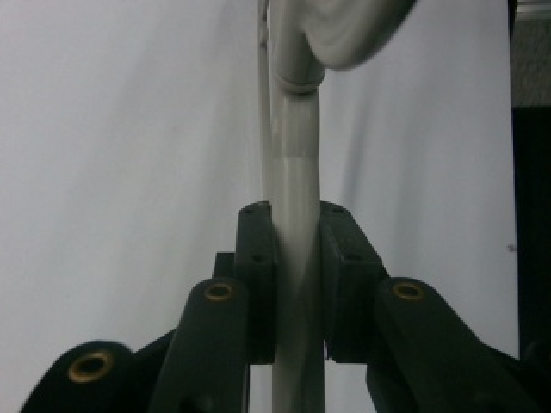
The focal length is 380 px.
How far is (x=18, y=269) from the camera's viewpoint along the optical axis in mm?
227

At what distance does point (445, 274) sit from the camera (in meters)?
0.178

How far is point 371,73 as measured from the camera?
0.236 metres

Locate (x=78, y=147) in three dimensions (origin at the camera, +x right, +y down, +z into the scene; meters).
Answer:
(-0.141, -0.042, 0.261)

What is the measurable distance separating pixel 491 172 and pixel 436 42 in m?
0.096

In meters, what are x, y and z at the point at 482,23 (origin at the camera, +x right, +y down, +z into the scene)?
(0.128, -0.113, 0.235)

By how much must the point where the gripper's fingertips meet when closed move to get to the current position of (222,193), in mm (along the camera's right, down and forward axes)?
(-36, -15, 107)

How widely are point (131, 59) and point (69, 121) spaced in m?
0.068

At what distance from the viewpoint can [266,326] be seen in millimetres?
81

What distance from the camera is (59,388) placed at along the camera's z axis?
0.174ft

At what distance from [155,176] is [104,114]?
77mm

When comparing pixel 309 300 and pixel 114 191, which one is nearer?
pixel 309 300

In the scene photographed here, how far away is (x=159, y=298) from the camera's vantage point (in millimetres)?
201

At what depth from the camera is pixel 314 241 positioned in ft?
0.314

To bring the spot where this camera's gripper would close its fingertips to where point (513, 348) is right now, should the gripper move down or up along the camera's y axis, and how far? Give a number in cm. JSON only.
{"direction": "down", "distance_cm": 5.2}

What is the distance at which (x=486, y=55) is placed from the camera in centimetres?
22.4

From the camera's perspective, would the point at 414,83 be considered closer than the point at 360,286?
No

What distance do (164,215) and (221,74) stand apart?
0.110 meters

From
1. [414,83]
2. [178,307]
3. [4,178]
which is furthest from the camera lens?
[4,178]

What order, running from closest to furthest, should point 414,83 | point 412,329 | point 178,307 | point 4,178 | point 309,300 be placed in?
point 412,329
point 309,300
point 178,307
point 414,83
point 4,178

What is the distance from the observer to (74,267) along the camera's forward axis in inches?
8.66

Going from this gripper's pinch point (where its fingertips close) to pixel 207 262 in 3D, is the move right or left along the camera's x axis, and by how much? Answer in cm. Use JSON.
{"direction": "left", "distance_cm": 4.2}

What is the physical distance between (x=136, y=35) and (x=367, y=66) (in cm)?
18.8

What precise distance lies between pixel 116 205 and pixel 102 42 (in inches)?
6.32

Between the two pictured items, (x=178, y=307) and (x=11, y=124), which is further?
(x=11, y=124)

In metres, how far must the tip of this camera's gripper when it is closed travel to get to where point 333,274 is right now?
0.034

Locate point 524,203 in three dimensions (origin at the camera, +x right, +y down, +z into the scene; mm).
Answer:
(130, -1, 199)
